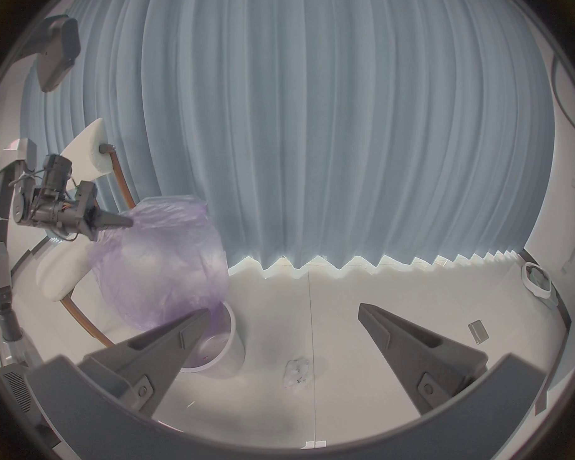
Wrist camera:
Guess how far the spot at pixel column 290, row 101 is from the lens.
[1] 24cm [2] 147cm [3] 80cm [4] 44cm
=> [4] 44cm
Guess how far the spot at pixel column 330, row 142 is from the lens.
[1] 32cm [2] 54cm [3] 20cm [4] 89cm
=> [2] 54cm
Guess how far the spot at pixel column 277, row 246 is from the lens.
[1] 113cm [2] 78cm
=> [2] 78cm
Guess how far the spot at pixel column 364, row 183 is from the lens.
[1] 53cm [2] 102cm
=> [1] 53cm
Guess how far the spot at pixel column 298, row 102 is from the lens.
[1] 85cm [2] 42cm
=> [2] 42cm
